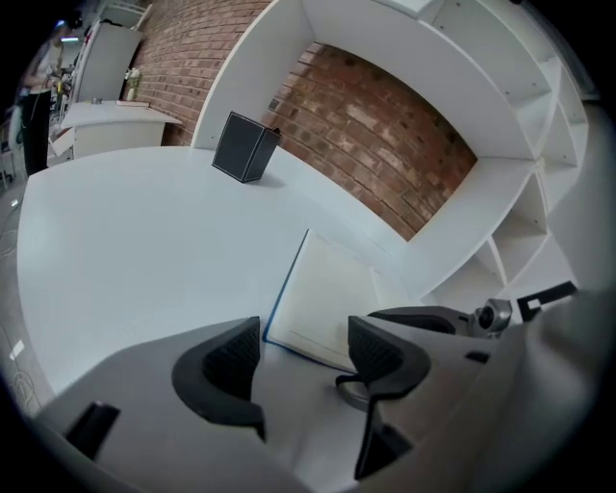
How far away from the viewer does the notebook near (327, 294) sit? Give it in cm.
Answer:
17.7 cm
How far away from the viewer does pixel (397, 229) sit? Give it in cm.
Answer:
54.7 cm
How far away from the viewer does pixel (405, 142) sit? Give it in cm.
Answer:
39.5 cm
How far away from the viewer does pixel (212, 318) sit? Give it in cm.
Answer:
9.2 cm
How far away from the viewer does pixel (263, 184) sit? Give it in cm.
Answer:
32.6 cm
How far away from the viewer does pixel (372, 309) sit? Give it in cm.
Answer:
20.0 cm
